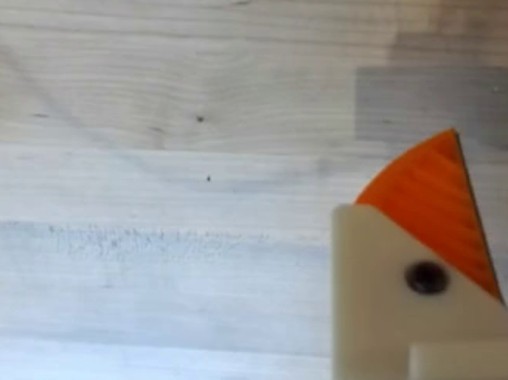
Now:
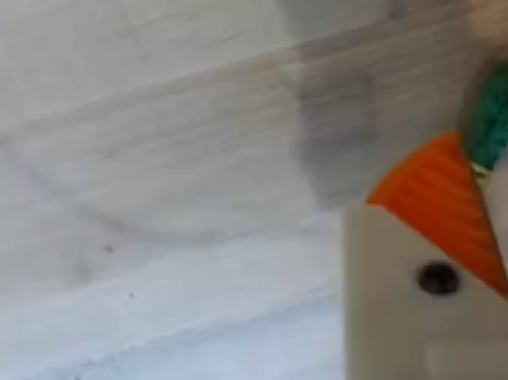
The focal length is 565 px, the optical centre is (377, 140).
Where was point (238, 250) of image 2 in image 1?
[356, 172]
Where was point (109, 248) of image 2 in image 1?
[198, 117]
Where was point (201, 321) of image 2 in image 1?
[279, 234]
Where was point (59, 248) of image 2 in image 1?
[136, 98]
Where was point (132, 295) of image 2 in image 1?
[209, 180]
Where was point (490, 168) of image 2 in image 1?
out of view
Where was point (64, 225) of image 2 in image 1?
[150, 71]
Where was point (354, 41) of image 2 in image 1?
out of view
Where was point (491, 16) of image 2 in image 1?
out of view
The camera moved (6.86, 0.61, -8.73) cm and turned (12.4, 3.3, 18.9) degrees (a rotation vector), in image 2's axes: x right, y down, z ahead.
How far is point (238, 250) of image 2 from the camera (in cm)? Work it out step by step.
Same point in image 1: (356, 172)
Lens distortion: small
Without the rotation = (356, 172) rotated by (-12.4, -3.3, -18.9) degrees = (355, 307)
Disparity in x = 355 − 238 = 117 px
Pixels from centre = 355 − 377 = -22 px
Depth = (focal length × move right − pixels from centre × move ahead) ÷ disparity = (565 × 6.86 − (-22) × (-8.73)) ÷ 117 = (3875.9 − 192.06) ÷ 117 = 3683.84 ÷ 117 = 31.5 cm
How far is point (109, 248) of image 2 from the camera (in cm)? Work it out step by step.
Same point in image 1: (198, 117)
Lens distortion: small
Without the rotation = (198, 117) rotated by (-12.4, -3.3, -18.9) degrees = (180, 307)
Disparity in x = 180 − 109 = 71 px
Pixels from centre = 180 − 377 = -197 px
Depth = (focal length × move right − pixels from centre × move ahead) ÷ disparity = (565 × 6.86 − (-197) × (-8.73)) ÷ 71 = (3875.9 − 1719.81) ÷ 71 = 2156.09 ÷ 71 = 30.4 cm
